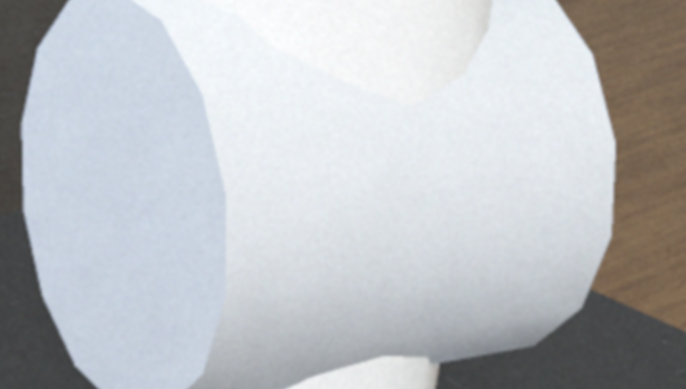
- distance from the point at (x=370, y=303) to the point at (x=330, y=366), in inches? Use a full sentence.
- As the crow flies, the point at (x=370, y=303) to the point at (x=330, y=366) is 0.8 inches.
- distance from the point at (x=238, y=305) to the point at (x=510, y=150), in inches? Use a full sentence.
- As the crow flies, the point at (x=238, y=305) to the point at (x=510, y=150) is 2.8 inches.
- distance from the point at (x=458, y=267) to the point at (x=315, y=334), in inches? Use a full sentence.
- As the crow flies, the point at (x=458, y=267) to the point at (x=315, y=334) is 1.4 inches.
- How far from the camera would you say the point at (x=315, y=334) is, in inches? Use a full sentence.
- The picture puts the point at (x=315, y=334) at a depth of 18.1 inches.
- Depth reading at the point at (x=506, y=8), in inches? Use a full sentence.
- From the viewpoint of this photo, the point at (x=506, y=8) is 19.3 inches away.
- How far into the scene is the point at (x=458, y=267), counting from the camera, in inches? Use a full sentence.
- The distance from the camera to the point at (x=458, y=267) is 18.5 inches.
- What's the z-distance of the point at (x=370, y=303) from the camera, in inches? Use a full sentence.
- The distance from the camera to the point at (x=370, y=303) is 18.2 inches.
